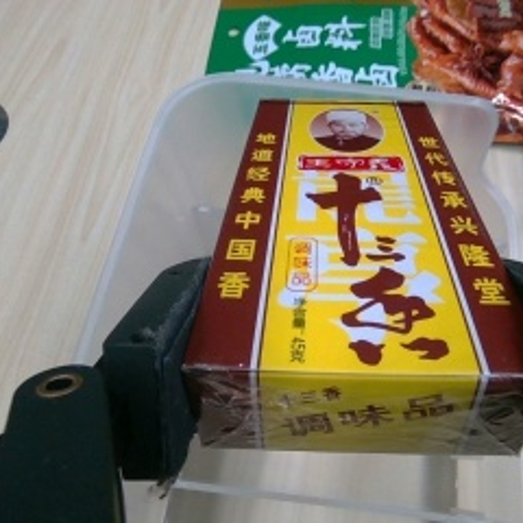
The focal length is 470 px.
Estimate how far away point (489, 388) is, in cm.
7.3
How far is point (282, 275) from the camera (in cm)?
8.8
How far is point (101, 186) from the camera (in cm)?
26.5
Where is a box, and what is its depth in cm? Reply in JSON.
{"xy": [365, 351], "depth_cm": 7.5}
